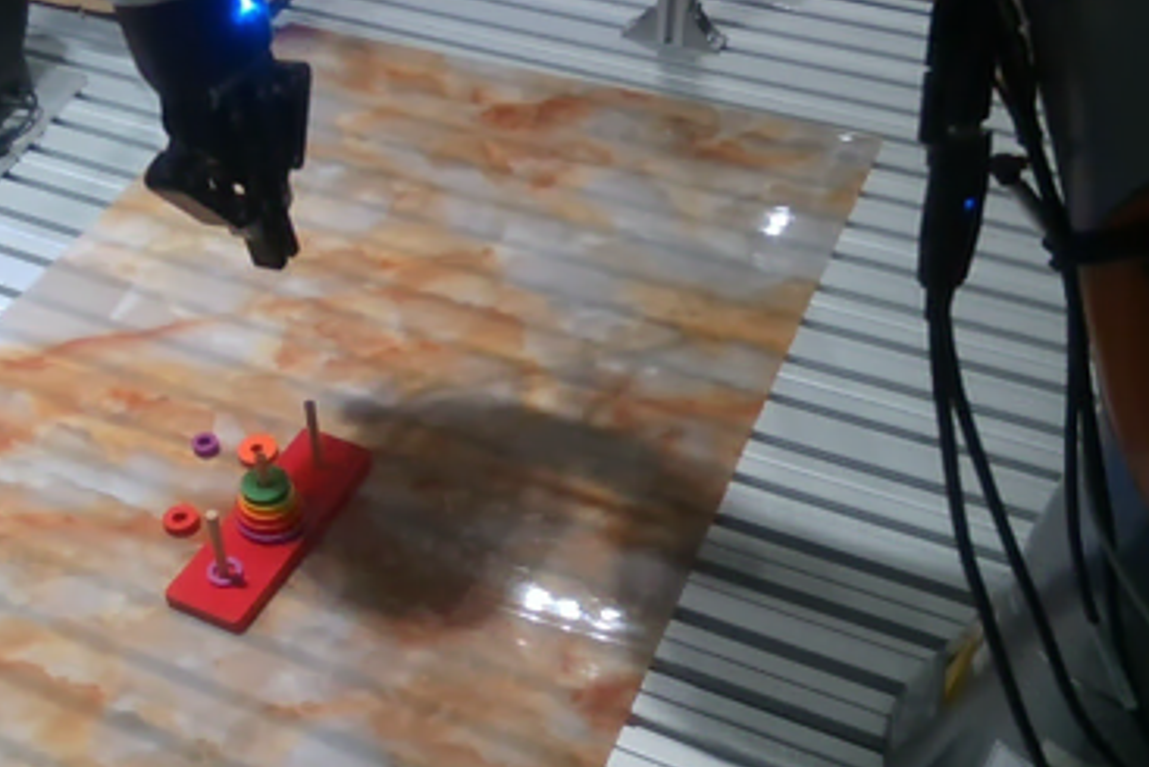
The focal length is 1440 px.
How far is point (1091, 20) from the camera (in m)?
0.466
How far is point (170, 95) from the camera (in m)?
0.730
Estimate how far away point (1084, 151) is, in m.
0.489
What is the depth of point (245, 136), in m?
0.762
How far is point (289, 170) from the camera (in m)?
0.808
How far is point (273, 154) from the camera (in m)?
0.791
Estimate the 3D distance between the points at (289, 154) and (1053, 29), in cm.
44.5
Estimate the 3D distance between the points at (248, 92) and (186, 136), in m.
0.049
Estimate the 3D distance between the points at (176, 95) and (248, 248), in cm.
10.5
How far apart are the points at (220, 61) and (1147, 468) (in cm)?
46.8
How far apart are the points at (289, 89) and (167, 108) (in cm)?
9.2
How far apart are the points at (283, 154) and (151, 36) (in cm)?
11.2
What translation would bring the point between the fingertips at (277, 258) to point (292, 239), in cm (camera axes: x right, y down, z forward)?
1.0, -1.0, -0.6
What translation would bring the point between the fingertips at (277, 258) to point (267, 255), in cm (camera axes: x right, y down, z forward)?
-0.3, 0.2, -2.0
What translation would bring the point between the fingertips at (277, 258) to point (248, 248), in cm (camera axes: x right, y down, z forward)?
-1.3, 0.0, -2.7
